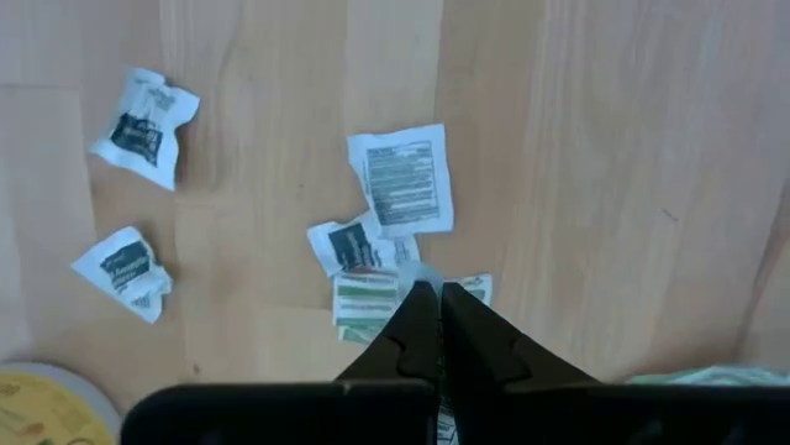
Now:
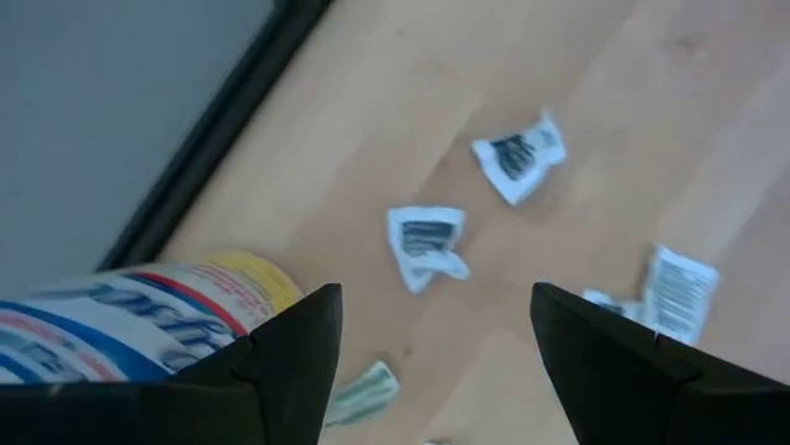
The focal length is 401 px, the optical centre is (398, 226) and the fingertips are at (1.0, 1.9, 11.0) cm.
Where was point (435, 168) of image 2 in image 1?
[92, 197]
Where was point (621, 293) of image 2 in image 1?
[348, 212]
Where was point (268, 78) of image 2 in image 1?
out of view
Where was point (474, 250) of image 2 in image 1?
[182, 248]
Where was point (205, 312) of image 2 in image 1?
out of view
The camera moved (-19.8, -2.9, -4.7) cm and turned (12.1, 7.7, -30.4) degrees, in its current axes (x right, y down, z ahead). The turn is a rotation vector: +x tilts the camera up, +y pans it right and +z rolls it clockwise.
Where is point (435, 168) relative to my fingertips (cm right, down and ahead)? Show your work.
Match in image 1: (92, 197)
Lens distortion: small
Corrected for the turn = (92, 197) rotated by (-12.1, -7.7, 30.4) degrees = (54, 102)
Parallax in x = 54 − 435 = -381 px
Pixels from centre = 54 − 398 = -344 px
Depth = (focal length × move right − pixels from centre × move ahead) / parallax = (401 × (-19.8) − (-344) × (-4.7)) / (-381) = (-7939.8 − 1616.8) / (-381) = -9556.6 / (-381) = 25.1 cm
Right of the camera = (x − centre x) × depth / focal length = (435 − 398) × 25.1 / 401 = 2.3 cm
Down from the camera = (y − centre y) × depth / focal length = (168 − 226) × 25.1 / 401 = -3.6 cm
Offset = (right, down, depth) − fingertips = (2.3, -3.6, 25.1) − (1.0, 1.9, 11.0) = (1.3, -5.5, 14.1) cm
Is that point where the fingertips would close? no
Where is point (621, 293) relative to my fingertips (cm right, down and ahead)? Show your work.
Match in image 1: (348, 212)
Lens distortion: small
Corrected for the turn = (348, 212) rotated by (-12.1, -7.7, 30.4) degrees = (286, 255)
Parallax in x = 286 − 621 = -335 px
Pixels from centre = 286 − 398 = -112 px
Depth = (focal length × move right − pixels from centre × move ahead) / parallax = (401 × (-19.8) − (-112) × (-4.7)) / (-335) = (-7939.8 − 526.4) / (-335) = -8466.2 / (-335) = 25.3 cm
Right of the camera = (x − centre x) × depth / focal length = (621 − 398) × 25.3 / 401 = 14.1 cm
Down from the camera = (y − centre y) × depth / focal length = (293 − 226) × 25.3 / 401 = 4.2 cm
Offset = (right, down, depth) − fingertips = (14.1, 4.2, 25.3) − (1.0, 1.9, 11.0) = (13.1, 2.3, 14.3) cm
Is that point where the fingertips would close? no
